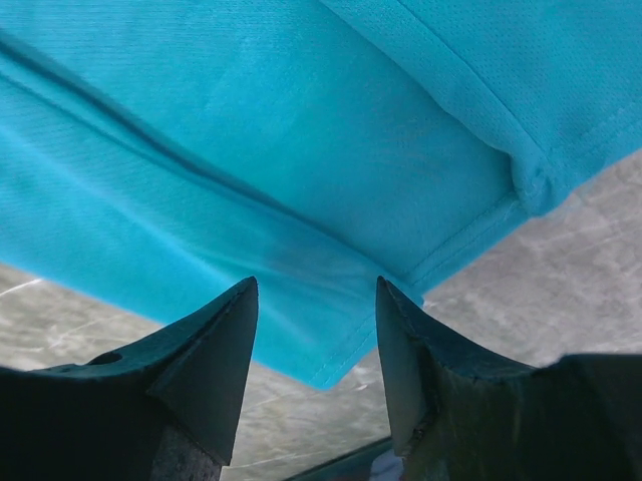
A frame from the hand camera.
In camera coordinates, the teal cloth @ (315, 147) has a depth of 14.1 centimetres.
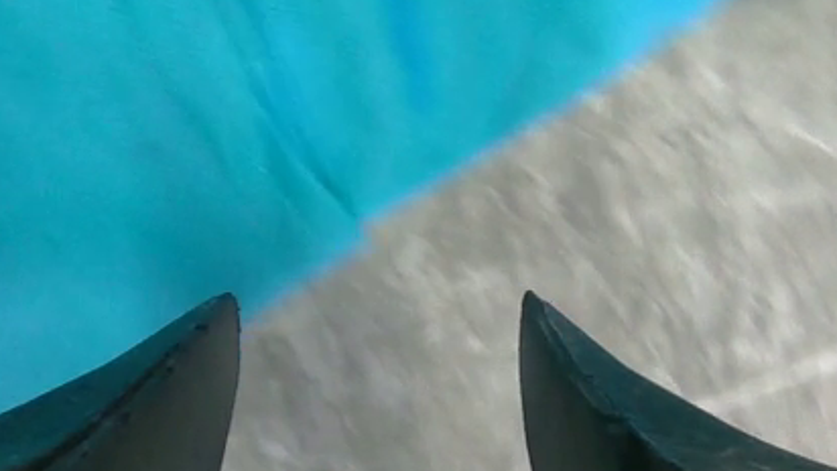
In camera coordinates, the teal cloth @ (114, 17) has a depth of 15.7 centimetres.
